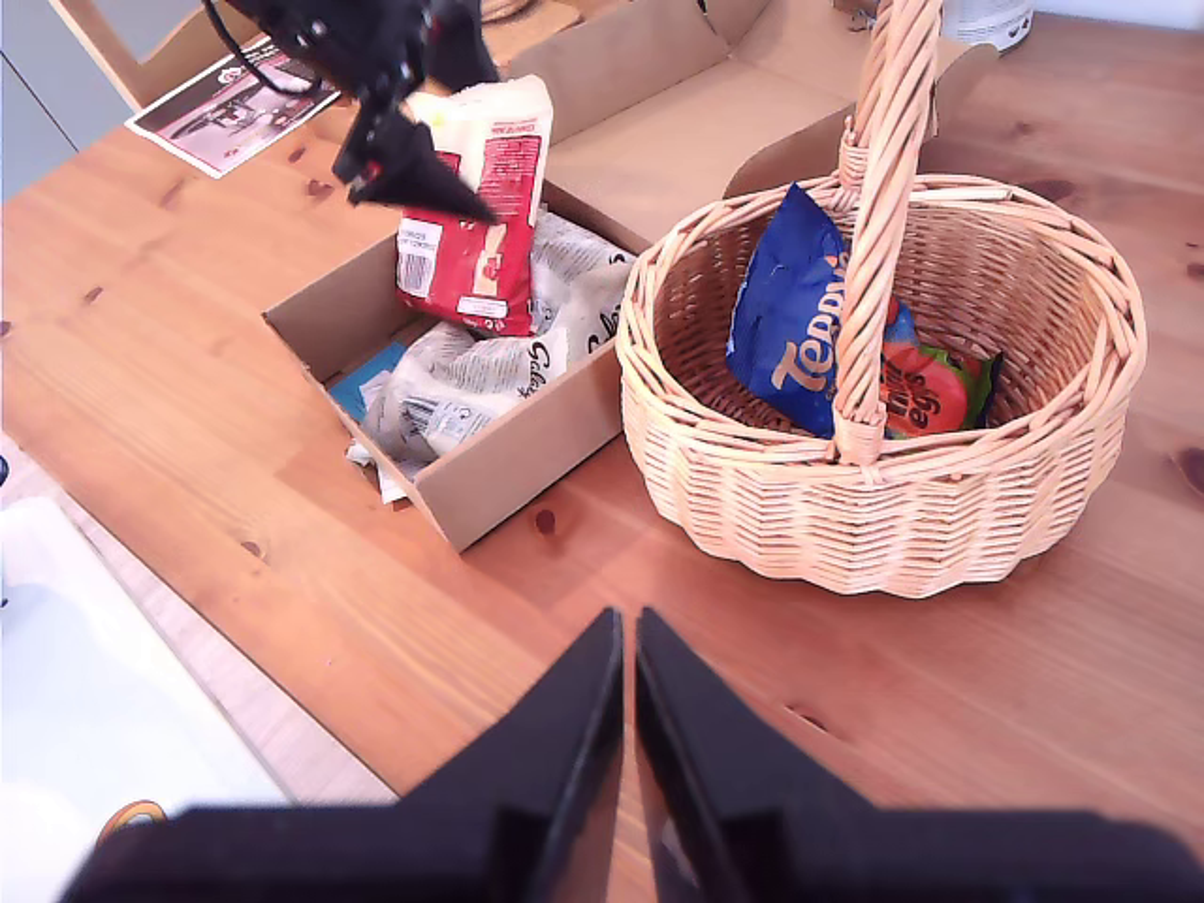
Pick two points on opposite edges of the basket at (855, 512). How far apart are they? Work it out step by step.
True span ~ 21.6 cm
Opposite edges: (705, 552), (1039, 197)
Span in the image = sqrt((1039 - 705)**2 + (552 - 197)**2) = 487 px
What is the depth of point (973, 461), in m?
0.307
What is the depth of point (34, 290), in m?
0.741
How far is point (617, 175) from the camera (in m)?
0.561
